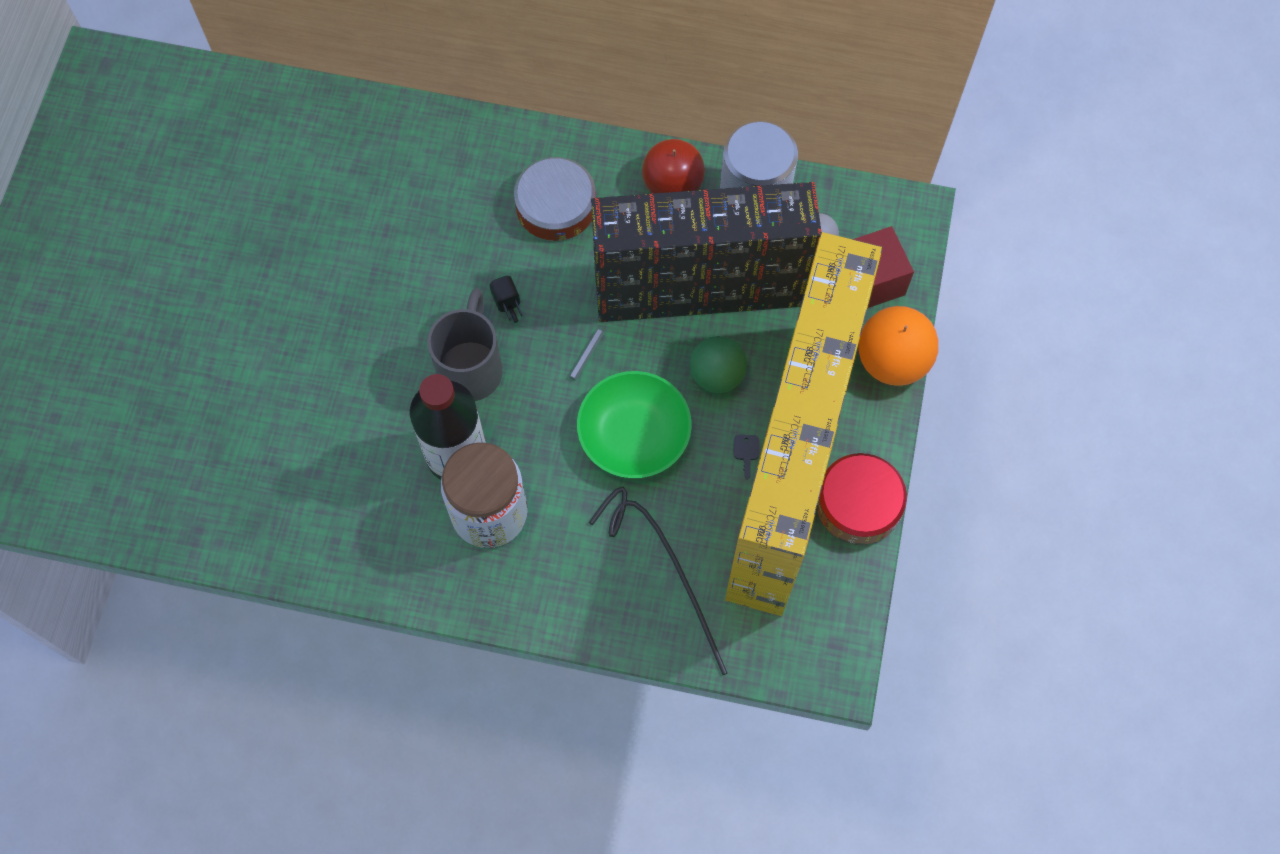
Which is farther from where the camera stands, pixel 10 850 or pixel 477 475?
pixel 10 850

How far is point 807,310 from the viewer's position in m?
1.382

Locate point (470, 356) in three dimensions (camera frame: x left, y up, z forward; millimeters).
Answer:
(172, 72, 1589)

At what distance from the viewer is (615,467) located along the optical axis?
1537mm

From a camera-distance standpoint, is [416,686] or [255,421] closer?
[255,421]

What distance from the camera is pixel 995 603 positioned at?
2.157m

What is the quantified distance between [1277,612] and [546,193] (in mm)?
1218

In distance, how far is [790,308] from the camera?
1.614 m

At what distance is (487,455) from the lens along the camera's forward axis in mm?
1442

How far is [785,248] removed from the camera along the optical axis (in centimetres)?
148.6

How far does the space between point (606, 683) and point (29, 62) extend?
1.054 metres

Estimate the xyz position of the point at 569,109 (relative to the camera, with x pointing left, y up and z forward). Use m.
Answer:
(0.096, 0.434, 2.139)

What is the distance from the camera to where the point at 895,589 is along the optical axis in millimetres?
2164

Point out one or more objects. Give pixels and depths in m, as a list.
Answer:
- mug (467, 348): 1.592 m

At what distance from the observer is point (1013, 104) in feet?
8.005

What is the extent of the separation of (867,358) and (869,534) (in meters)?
0.177

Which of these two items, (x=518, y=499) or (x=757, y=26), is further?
(x=757, y=26)

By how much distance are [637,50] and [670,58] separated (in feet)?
0.141
